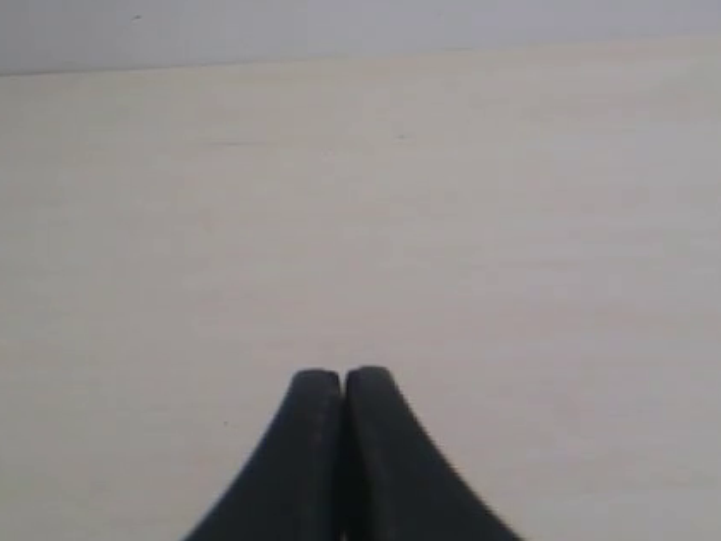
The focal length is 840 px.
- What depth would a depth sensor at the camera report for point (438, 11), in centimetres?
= 66.9
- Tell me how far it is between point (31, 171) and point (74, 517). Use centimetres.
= 28.9
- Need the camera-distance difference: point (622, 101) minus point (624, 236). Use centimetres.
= 13.3
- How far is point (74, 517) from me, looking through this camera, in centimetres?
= 33.0
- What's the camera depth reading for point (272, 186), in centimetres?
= 52.2
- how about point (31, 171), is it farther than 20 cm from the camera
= yes
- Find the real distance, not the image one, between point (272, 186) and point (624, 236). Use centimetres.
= 20.9
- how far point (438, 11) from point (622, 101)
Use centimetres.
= 16.6
